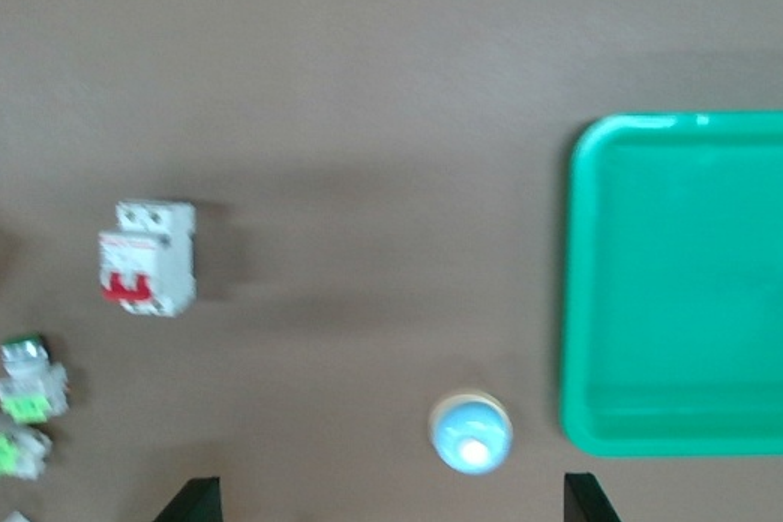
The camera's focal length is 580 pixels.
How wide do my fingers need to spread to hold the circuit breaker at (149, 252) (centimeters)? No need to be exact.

about 6 centimeters

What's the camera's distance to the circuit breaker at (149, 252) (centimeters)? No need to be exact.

about 38 centimeters

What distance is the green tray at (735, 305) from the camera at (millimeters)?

about 458 millimeters

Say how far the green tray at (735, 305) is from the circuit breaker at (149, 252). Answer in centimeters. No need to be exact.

about 44 centimeters

